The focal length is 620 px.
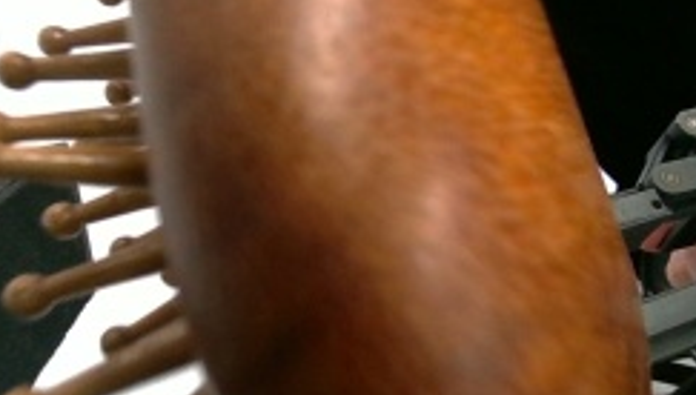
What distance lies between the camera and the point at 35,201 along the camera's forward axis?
7.9 centimetres

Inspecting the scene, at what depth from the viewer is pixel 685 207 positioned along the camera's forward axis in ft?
0.535

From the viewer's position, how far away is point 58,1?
0.276m

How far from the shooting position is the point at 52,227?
0.081 metres

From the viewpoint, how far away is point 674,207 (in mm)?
163
